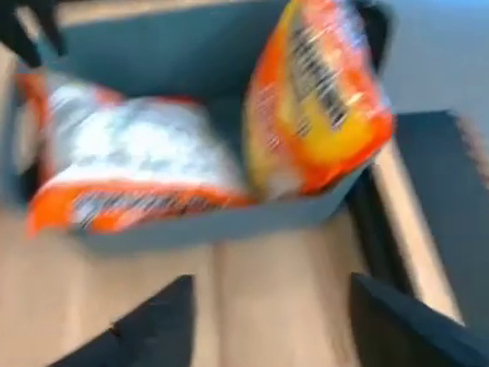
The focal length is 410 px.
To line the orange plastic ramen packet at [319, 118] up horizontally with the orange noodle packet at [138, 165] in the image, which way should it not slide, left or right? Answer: right
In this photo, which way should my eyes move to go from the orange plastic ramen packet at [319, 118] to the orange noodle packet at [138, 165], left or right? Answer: left
